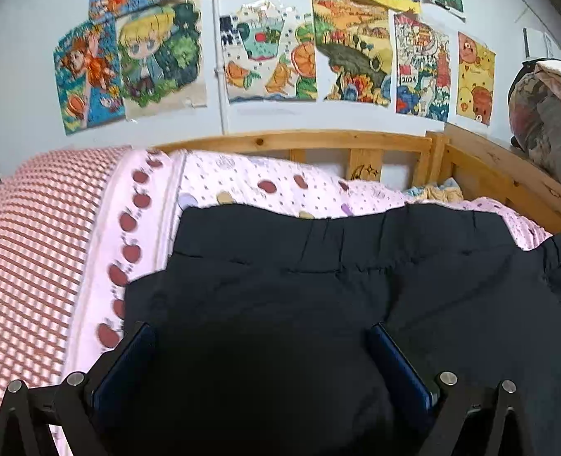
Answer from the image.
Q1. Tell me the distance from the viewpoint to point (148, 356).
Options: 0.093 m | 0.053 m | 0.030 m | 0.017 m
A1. 0.093 m

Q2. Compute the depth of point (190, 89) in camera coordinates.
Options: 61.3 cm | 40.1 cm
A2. 61.3 cm

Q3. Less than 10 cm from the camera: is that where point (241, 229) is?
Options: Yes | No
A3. No

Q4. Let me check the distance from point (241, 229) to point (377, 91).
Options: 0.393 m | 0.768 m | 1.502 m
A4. 0.768 m

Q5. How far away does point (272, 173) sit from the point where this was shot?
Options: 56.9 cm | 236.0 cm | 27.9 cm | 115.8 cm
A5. 27.9 cm

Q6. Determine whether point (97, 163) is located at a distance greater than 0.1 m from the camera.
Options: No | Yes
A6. Yes

